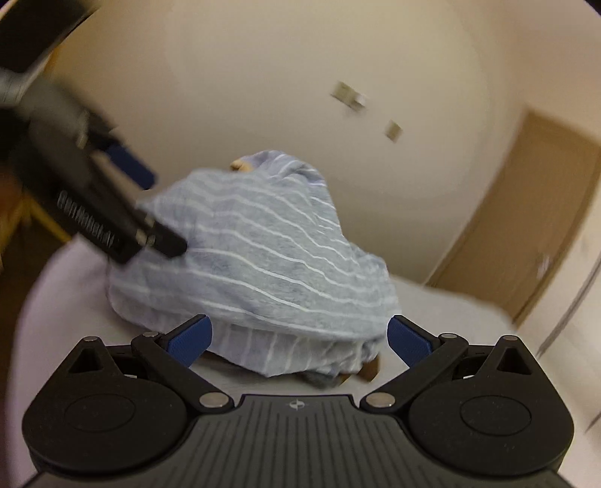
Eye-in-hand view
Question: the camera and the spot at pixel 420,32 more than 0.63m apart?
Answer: Yep.

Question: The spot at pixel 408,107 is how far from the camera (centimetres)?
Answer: 137.8cm.

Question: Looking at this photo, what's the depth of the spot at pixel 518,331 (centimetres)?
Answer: 164.5cm.

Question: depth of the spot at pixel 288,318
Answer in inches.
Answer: 6.7in.

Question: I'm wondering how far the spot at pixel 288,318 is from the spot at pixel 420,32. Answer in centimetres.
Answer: 175.1cm.

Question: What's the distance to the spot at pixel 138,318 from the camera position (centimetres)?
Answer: 17.5cm.

